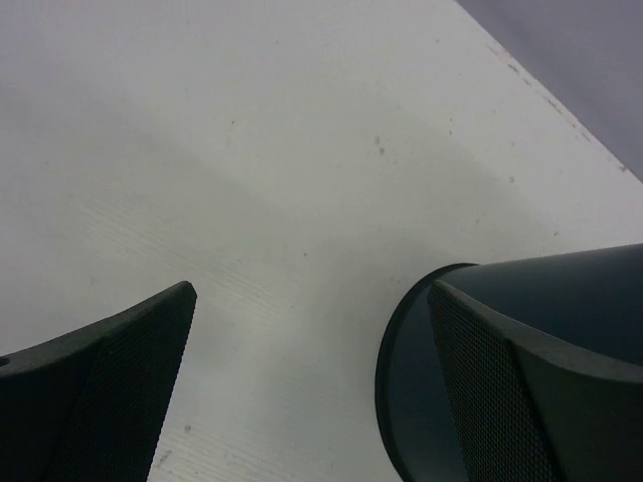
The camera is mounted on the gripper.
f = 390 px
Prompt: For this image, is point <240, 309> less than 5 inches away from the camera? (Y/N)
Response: N

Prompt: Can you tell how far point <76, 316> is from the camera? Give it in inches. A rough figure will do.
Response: Close to 10 inches.

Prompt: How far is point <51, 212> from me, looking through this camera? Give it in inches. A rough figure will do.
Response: 10 inches from the camera.

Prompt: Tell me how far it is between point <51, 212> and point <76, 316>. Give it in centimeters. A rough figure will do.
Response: Around 7 centimeters, point to point.

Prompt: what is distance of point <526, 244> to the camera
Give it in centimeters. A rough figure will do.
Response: Roughly 45 centimeters.

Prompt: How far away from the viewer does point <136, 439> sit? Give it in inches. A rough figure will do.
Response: Looks like 4 inches.

